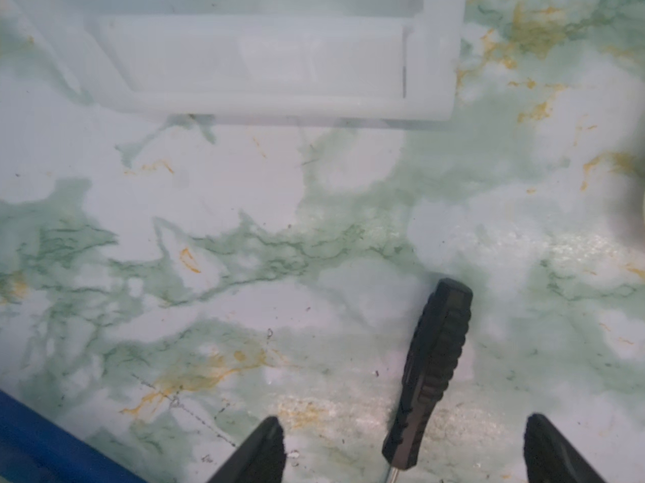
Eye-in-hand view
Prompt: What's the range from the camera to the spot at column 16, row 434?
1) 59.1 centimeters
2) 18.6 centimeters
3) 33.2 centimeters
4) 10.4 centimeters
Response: 2

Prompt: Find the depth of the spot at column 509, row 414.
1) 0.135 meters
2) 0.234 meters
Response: 1

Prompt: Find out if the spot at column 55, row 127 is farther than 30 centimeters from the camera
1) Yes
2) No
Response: 2

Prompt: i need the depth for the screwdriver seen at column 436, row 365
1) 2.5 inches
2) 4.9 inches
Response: 2

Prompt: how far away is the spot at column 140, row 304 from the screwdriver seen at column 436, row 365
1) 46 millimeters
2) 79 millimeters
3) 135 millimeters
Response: 3

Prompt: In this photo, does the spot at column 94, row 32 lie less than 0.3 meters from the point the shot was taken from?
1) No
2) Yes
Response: 2

